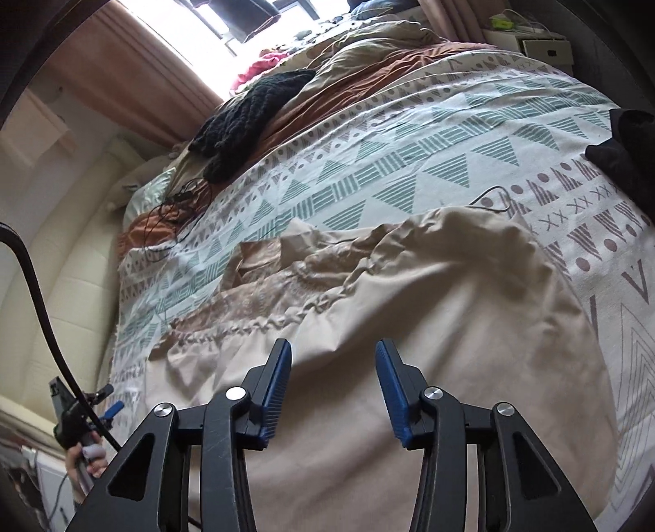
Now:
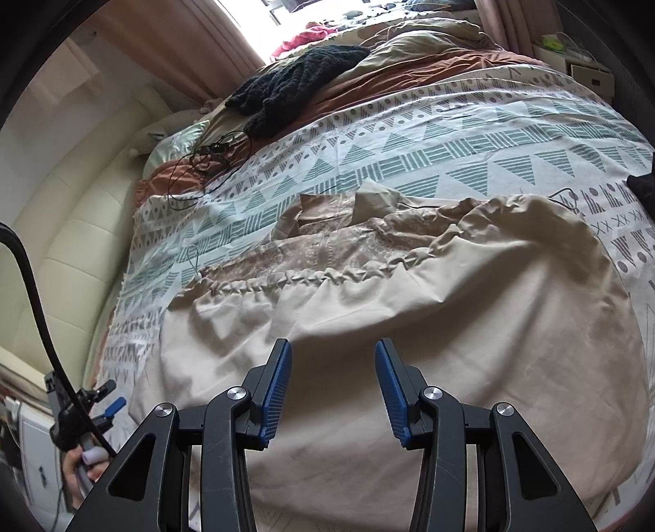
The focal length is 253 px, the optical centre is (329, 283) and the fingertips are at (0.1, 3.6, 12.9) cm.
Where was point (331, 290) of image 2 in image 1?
[258, 339]
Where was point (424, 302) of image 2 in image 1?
[327, 348]
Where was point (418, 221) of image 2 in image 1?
[333, 259]
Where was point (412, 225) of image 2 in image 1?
[328, 264]
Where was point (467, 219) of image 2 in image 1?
[378, 249]
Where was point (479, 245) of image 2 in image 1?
[387, 279]
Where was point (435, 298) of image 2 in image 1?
[337, 344]
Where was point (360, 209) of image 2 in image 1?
[286, 253]
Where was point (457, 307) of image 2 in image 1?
[359, 351]
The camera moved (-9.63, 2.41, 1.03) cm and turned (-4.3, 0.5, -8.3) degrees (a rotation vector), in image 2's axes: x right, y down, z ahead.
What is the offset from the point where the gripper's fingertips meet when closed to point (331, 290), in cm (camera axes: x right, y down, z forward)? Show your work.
In image 1: (258, 339)
Lens distortion: small
Corrected for the turn = (258, 339) rotated by (4.3, -0.5, 8.3) degrees = (251, 309)
Shift in x = 251 - 331 = -80 px
Pixels from centre = 251 - 329 = -78 px
Depth = (focal length * move right - pixels from centre * move ahead) / shift = (253 * (-9.63) - (-78) * 1.03) / (-80) = (-2436.39 - (-80.34)) / (-80) = -2356.05 / (-80) = 29.5 cm
Right of the camera = (x - centre x) * depth / focal length = (331 - 329) * 29.5 / 253 = 0.2 cm
Down from the camera = (y - centre y) * depth / focal length = (290 - 283) * 29.5 / 253 = 0.8 cm
Offset = (right, down, depth) - fingertips = (0.2, 0.8, 29.5) - (0.1, 3.6, 12.9) = (0.1, -2.8, 16.6) cm
Between the fingers? no
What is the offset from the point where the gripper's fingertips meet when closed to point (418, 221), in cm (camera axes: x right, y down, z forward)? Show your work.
In image 1: (333, 259)
Lens distortion: too large to triangulate
Estimated depth ~ 28.0 cm
Right of the camera ~ 10.4 cm
Down from the camera ~ -7.3 cm
Offset = (right, down, depth) - fingertips = (10.4, -7.3, 28.0) - (0.1, 3.6, 12.9) = (10.3, -10.9, 15.1) cm
Between the fingers? no
